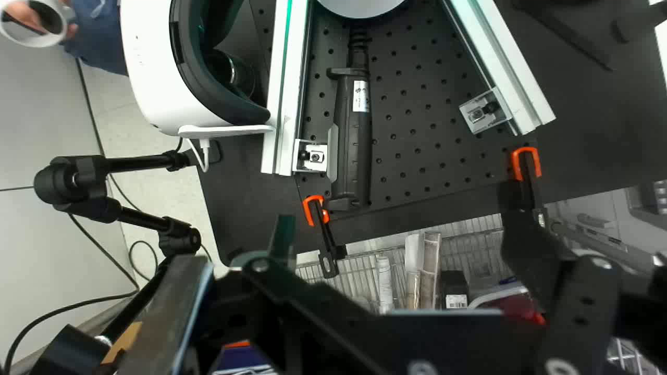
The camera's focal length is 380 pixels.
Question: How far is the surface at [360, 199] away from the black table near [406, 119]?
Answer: around 12.2cm

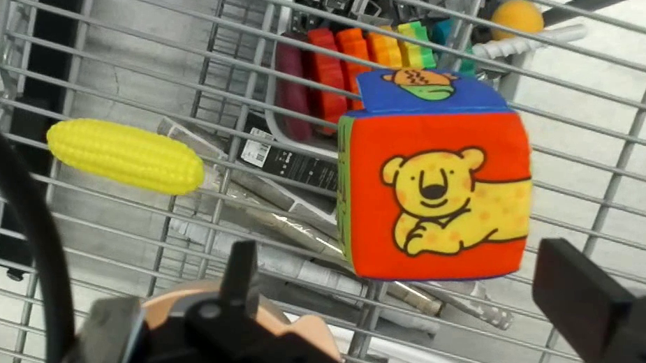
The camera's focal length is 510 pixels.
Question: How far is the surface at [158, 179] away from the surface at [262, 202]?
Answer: around 60.1cm

